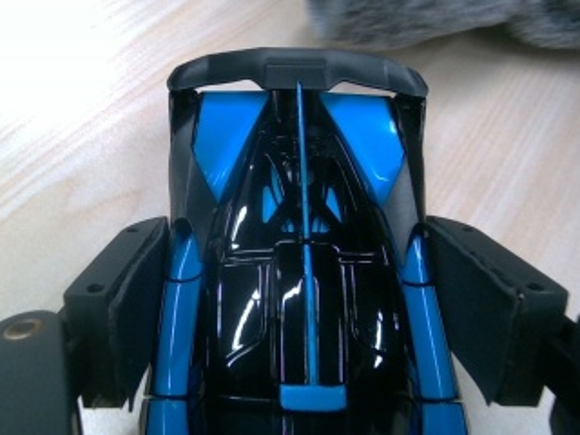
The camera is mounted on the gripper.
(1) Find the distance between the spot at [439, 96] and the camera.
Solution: 6.0 inches
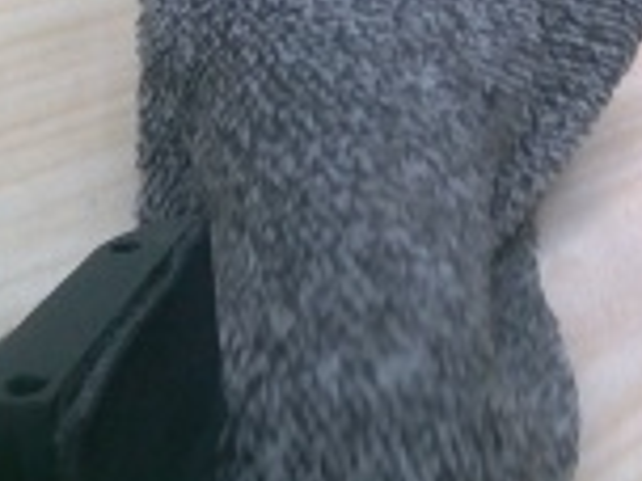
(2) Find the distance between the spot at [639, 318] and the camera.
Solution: 6.8 inches
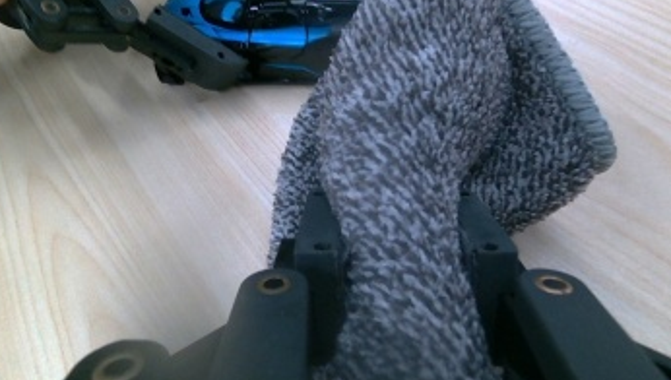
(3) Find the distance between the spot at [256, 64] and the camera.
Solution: 7.2 inches
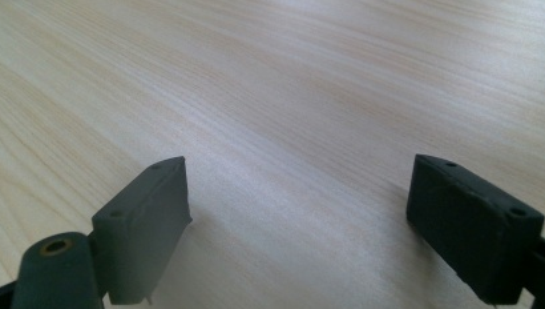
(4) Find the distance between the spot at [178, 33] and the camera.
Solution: 6.3 inches
